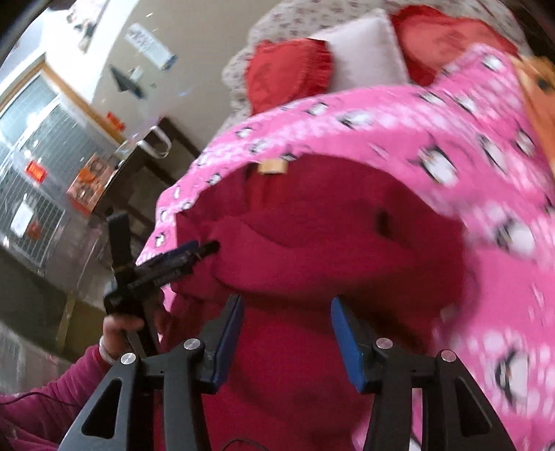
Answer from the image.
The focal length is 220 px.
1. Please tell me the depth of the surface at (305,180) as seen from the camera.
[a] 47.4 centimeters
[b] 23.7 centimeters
[b] 23.7 centimeters
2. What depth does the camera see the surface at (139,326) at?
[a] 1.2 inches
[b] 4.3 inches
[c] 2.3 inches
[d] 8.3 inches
[d] 8.3 inches
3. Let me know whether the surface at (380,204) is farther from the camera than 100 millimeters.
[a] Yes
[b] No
[a] Yes
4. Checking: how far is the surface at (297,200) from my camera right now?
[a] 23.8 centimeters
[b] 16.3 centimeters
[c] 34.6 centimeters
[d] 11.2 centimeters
[a] 23.8 centimeters
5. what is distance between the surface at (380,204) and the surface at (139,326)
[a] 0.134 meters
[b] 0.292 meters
[b] 0.292 meters
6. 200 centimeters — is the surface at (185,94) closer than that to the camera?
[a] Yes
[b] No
[a] Yes
